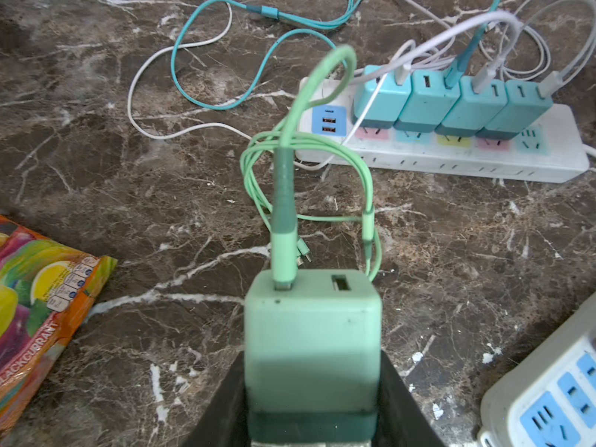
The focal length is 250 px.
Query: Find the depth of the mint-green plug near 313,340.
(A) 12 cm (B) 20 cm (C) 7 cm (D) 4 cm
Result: (C) 7 cm
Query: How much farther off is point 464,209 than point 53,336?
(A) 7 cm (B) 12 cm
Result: (A) 7 cm
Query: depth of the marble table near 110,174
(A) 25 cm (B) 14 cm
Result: (A) 25 cm
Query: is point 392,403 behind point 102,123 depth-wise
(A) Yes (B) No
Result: (B) No
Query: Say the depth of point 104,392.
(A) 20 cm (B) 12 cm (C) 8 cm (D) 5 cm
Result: (A) 20 cm
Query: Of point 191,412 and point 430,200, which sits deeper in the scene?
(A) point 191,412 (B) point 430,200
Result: (B) point 430,200
